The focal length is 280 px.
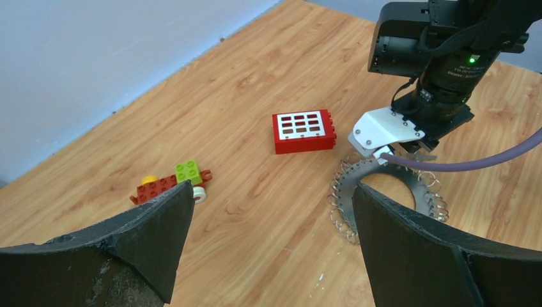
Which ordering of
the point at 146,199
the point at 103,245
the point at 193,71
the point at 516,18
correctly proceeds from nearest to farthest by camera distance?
the point at 103,245, the point at 516,18, the point at 146,199, the point at 193,71

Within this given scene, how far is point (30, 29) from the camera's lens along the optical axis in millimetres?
406

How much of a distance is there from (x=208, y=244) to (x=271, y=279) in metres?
0.101

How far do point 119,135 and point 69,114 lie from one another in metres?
0.098

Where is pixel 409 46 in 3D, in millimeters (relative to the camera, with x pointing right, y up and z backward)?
(134, 110, -275)

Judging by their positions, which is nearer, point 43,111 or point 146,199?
point 146,199

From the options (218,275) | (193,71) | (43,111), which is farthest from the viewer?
(193,71)

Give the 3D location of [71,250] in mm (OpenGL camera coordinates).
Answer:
(-45, -21, -61)

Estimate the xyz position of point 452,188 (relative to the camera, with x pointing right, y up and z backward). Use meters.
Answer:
(0.262, -0.049, -0.406)

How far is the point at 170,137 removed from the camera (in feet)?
1.649

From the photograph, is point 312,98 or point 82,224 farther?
point 312,98

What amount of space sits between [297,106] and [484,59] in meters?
0.310

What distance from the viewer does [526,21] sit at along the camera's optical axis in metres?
0.215

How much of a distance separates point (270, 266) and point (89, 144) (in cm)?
40.4

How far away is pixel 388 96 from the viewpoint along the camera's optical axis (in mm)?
529

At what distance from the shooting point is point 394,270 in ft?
0.325

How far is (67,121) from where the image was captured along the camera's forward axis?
0.509m

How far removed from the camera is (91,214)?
42.0cm

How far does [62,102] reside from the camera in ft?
1.596

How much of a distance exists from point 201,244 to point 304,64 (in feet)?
1.388

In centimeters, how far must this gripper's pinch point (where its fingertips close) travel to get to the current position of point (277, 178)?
28.8

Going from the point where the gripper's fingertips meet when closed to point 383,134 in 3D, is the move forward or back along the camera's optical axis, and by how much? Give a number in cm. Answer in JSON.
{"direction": "forward", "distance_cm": 17.2}

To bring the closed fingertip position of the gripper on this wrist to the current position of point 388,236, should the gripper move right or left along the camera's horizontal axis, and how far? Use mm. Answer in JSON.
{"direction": "right", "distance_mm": 44}

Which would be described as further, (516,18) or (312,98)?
(312,98)

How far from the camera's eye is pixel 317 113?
46.9 cm

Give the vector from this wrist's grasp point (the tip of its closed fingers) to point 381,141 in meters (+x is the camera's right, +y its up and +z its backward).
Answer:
(0.125, 0.035, -0.173)

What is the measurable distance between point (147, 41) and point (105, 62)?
0.095 meters
